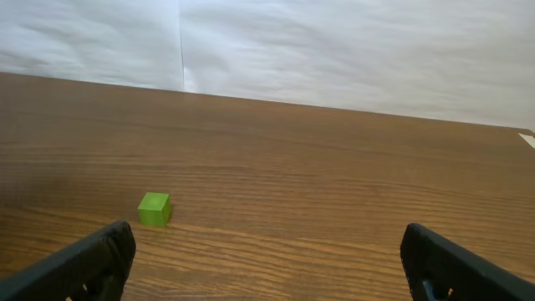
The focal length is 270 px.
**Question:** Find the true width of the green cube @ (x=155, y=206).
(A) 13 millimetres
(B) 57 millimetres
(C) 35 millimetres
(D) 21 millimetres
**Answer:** C

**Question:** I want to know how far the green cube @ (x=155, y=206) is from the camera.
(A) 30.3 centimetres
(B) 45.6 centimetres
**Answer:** A

